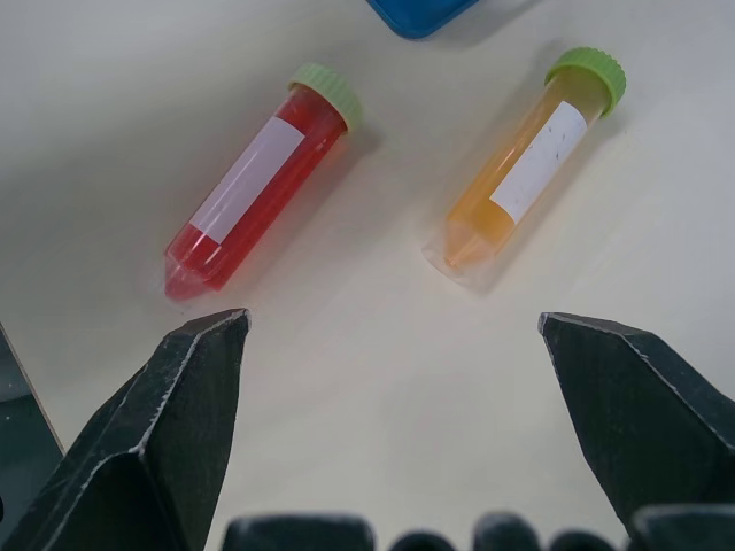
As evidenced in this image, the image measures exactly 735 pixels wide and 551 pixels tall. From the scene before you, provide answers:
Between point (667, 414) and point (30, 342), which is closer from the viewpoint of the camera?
point (667, 414)

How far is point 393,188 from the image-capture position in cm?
21.3

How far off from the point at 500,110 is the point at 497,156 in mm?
35

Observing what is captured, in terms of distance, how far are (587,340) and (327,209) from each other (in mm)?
143

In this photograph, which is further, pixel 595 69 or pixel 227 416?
pixel 595 69

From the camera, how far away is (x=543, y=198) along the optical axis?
8.62 inches

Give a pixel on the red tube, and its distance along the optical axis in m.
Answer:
(258,181), 0.181 m

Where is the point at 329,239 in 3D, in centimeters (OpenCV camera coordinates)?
(-1.5, -1.6, 20.6)

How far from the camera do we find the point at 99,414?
61 mm

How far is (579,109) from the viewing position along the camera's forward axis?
19.7 centimetres

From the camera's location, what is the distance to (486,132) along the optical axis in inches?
8.71

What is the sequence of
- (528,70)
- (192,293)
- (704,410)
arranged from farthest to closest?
(528,70), (192,293), (704,410)

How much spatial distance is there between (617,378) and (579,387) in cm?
1.2

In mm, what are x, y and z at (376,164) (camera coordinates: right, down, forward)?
(6, -52, 213)

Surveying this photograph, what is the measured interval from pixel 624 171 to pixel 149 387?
0.235 m

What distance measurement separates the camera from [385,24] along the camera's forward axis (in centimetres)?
22.5

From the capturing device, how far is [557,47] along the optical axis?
230mm

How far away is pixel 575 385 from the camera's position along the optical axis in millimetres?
89
